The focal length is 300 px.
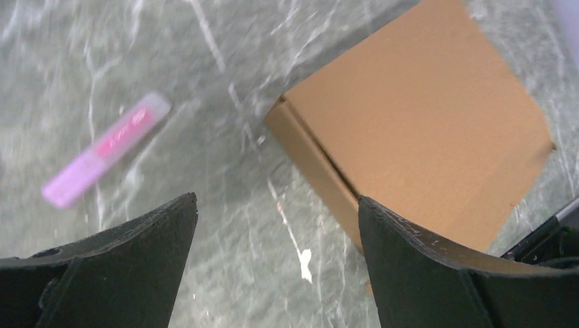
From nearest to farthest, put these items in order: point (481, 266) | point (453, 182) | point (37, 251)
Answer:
point (481, 266) < point (37, 251) < point (453, 182)

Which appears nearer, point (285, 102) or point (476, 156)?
point (285, 102)

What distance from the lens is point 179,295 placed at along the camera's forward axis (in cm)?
25.4

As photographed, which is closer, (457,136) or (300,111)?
(300,111)

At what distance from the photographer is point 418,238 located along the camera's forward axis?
0.299 ft

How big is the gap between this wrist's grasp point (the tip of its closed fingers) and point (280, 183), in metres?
0.15

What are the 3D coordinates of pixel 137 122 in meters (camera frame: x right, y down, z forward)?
(-0.128, -0.036, 0.247)

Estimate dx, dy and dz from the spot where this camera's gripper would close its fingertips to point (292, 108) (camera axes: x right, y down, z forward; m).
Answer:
(0.009, -0.064, 0.095)

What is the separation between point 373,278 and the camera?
0.12 metres

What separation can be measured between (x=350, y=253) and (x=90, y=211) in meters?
0.25

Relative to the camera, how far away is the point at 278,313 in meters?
0.28

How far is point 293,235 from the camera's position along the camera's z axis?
0.972 ft

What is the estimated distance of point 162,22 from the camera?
28.1 centimetres

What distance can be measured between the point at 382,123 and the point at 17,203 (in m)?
0.30

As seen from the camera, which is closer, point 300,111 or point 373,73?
point 300,111

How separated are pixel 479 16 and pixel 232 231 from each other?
477mm

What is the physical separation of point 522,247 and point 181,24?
51.0 centimetres

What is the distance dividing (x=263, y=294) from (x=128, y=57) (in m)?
0.25

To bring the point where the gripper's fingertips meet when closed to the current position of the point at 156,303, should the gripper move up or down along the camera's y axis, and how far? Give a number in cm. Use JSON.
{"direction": "down", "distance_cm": 3.2}

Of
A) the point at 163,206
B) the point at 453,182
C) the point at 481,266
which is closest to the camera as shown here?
the point at 481,266

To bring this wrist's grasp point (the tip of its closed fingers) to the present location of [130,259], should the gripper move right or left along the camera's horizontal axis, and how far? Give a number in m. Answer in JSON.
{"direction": "left", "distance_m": 0.041}

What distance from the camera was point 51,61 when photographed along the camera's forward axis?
0.805 ft

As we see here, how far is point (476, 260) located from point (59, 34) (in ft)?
1.08

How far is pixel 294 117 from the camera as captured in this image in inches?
9.72

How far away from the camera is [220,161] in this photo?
11.09 inches

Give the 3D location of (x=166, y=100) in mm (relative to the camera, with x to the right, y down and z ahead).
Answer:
(-112, -60, 270)

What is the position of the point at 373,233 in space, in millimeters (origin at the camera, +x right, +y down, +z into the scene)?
(35, 28, 122)
